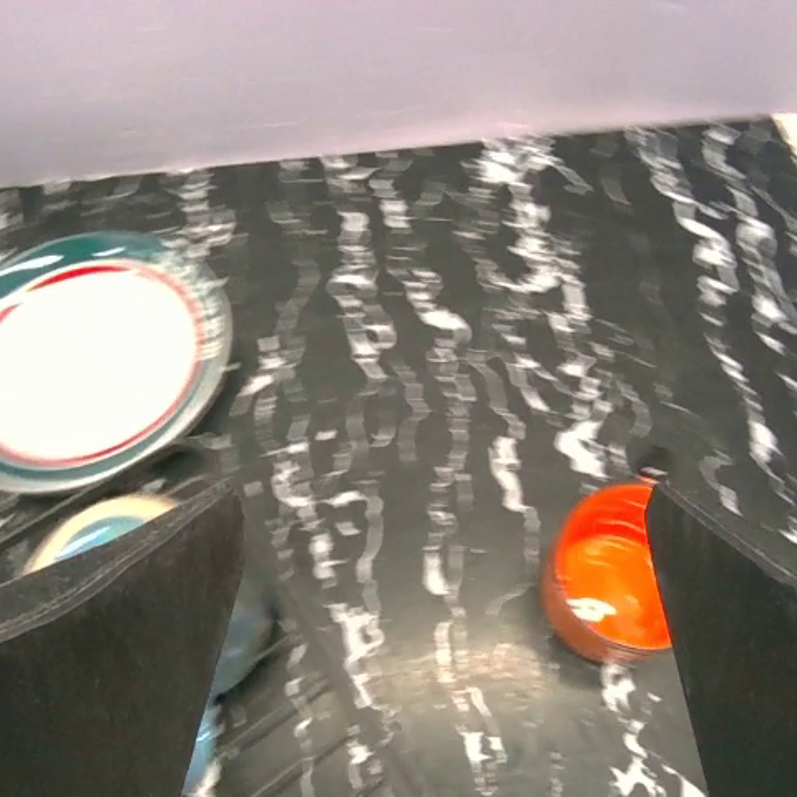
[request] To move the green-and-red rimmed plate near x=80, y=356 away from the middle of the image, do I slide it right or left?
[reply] Left
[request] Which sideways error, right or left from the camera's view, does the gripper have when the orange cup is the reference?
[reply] Left
